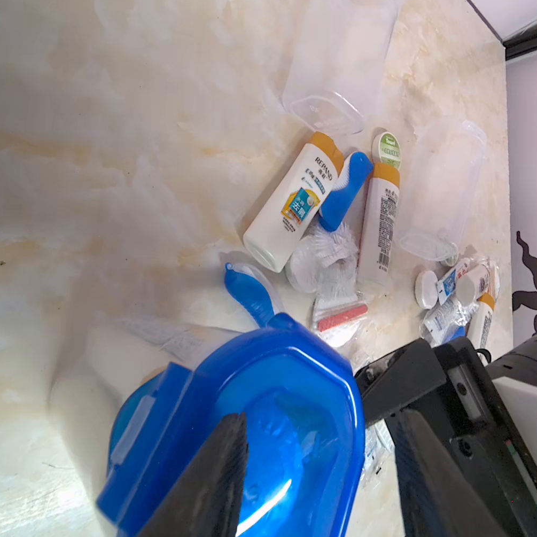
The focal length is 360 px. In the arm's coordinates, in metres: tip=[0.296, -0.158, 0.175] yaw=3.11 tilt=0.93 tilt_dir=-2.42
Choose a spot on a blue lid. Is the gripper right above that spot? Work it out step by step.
Blue lid: pixel (276, 375)
Going straight down, the gripper lands at: (269, 413)
Error right in the picture ≈ 0.003 m
Error up in the picture ≈ 0.010 m
Picture right, in the arm's axes = (cos(yaw), sin(yaw)) = (cos(3.11), sin(3.11)) = (-1.000, 0.032)
Picture up, in the arm's axes = (-sin(yaw), cos(yaw)) = (-0.032, -1.000)
Move = error right * picture right + error up * picture up = 0.003 * (-1.000, 0.032) + 0.010 * (-0.032, -1.000) = (-0.003, -0.010) m
New position = tip + move = (0.296, -0.158) + (-0.003, -0.010) = (0.293, -0.168) m
Length of the move = sqrt((-0.003)^2 + (-0.010)^2) = 0.010 m
Lined up (within 0.02 m)? 0.010 < 0.02, so yes
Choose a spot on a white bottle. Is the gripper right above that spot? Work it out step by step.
White bottle: pixel (272, 235)
Going straight down, the gripper lands at: (269, 413)
Error right in the picture ≈ 0.091 m
Error up in the picture ≈ 0.067 m
Picture right, in the arm's axes = (cos(yaw), sin(yaw)) = (cos(3.11), sin(3.11)) = (-1.000, 0.032)
Picture up, in the arm's axes = (-sin(yaw), cos(yaw)) = (-0.032, -1.000)
Move = error right * picture right + error up * picture up = 0.091 * (-1.000, 0.032) + 0.067 * (-0.032, -1.000) = (-0.093, -0.064) m
New position = tip + move = (0.296, -0.158) + (-0.093, -0.064) = (0.203, -0.222) m
Length of the move = sqrt((-0.093)^2 + (-0.064)^2) = 0.113 m
Lined up (within 0.02 m)? 0.113 >= 0.02, so no
